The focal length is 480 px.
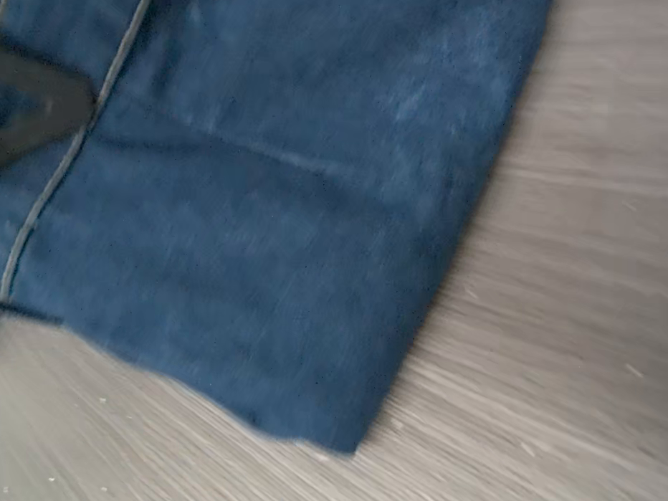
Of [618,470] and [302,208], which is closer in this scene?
[618,470]

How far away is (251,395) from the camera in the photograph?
0.198 meters

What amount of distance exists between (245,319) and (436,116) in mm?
112

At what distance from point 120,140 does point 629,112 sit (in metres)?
0.204

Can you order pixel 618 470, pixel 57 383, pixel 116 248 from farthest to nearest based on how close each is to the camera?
1. pixel 57 383
2. pixel 116 248
3. pixel 618 470

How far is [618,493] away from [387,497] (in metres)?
0.088

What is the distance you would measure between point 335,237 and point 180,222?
6.4cm

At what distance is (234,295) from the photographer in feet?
0.651

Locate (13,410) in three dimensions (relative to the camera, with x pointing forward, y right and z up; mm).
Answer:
(406, -279, -131)

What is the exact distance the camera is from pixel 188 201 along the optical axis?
0.200m

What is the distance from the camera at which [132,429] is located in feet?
1.012

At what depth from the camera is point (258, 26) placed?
20.8 centimetres

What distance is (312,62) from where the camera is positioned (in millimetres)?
208

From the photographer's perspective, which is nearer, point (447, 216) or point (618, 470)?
point (618, 470)

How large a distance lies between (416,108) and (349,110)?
28mm

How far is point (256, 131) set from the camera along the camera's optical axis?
0.208m

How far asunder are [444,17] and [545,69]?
0.055 metres

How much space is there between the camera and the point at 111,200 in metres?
0.196

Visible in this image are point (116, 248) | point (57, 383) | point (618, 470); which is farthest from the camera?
point (57, 383)

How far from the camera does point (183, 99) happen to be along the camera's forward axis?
8.09 inches

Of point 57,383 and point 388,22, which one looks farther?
point 57,383

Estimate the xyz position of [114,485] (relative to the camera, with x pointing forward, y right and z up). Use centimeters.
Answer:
(30.0, -14.3, -14.4)

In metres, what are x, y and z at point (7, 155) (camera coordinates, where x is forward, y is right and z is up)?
(0.185, -0.122, 0.033)
